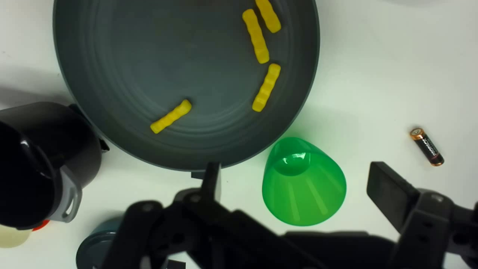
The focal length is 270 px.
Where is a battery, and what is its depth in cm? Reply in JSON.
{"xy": [427, 146], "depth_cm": 30.3}
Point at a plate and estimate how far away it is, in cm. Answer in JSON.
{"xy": [209, 55], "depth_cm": 28.4}
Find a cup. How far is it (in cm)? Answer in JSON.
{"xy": [304, 186], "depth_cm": 29.9}
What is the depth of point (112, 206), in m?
0.357
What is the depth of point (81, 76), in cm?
27.6
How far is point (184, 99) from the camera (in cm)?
29.3
